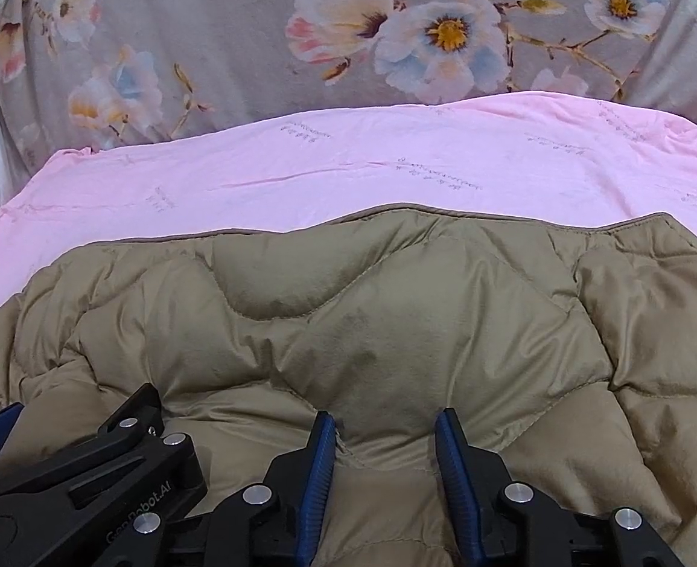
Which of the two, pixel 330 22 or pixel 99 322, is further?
pixel 330 22

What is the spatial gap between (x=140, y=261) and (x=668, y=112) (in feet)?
2.54

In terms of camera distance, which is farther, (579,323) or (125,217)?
(125,217)

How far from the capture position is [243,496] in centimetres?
7.0

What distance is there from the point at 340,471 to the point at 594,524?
0.07 metres

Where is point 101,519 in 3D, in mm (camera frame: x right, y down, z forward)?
(-59, 51, 59)

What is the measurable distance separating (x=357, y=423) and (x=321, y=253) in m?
0.06

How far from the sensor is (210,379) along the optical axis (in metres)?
0.13

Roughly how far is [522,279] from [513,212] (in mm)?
188

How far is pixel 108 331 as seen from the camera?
149mm

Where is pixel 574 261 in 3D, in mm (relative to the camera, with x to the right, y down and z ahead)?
(93, -12, 135)

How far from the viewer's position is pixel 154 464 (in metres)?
0.08

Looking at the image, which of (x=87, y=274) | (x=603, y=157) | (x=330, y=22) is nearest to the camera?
(x=87, y=274)

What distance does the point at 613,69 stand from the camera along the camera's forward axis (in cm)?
43.7

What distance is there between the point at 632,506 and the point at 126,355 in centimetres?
19.0

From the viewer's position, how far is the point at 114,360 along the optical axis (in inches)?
5.59

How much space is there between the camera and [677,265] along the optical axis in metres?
0.11

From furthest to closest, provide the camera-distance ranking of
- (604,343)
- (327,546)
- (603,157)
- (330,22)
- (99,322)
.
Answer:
1. (330,22)
2. (603,157)
3. (99,322)
4. (604,343)
5. (327,546)

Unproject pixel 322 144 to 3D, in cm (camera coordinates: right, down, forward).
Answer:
(-3.6, -18.1, 46.0)

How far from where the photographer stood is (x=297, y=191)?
37.6cm

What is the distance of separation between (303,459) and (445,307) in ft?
0.21

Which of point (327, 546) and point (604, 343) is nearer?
point (327, 546)

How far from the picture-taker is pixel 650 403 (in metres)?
0.08
